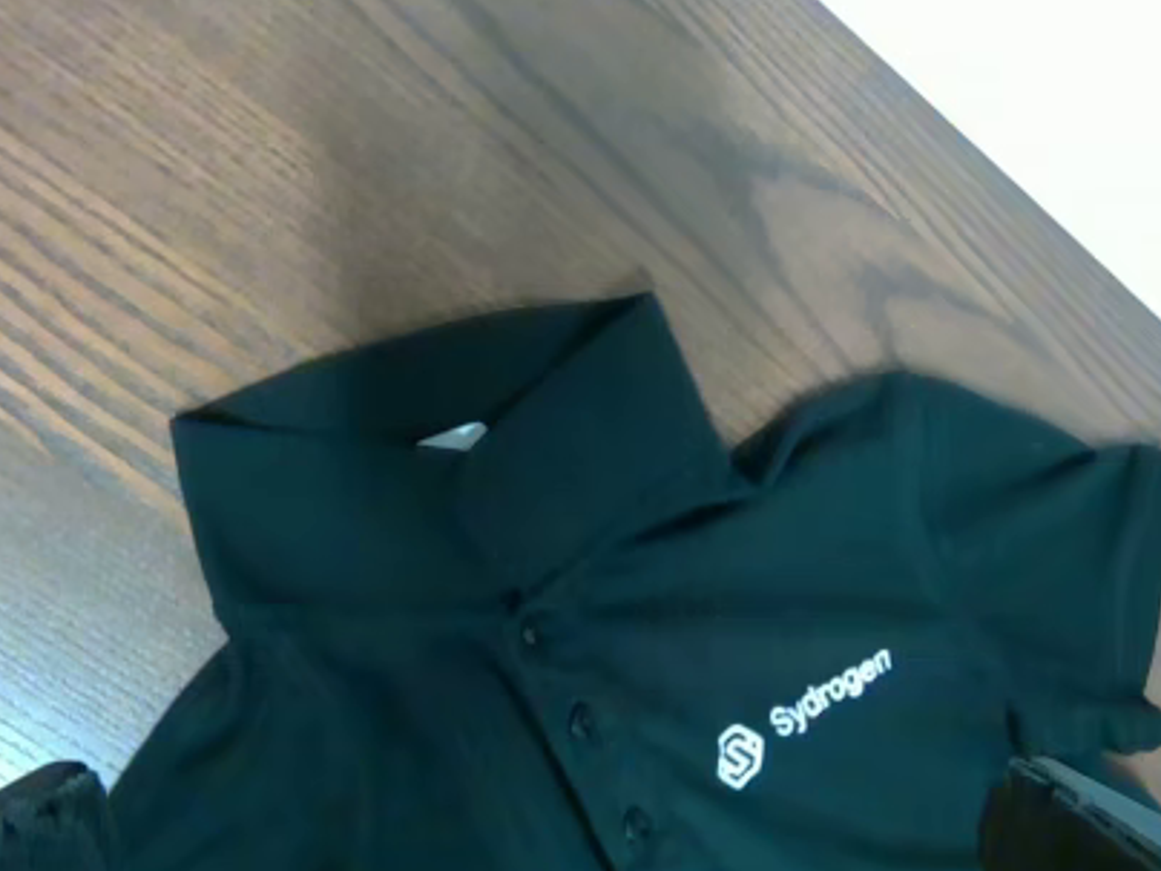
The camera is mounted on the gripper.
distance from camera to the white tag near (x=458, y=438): 34.9 centimeters
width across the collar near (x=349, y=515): 9.9 centimeters
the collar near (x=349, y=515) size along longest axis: 19.5 centimeters
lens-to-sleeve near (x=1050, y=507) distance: 43.1 centimeters
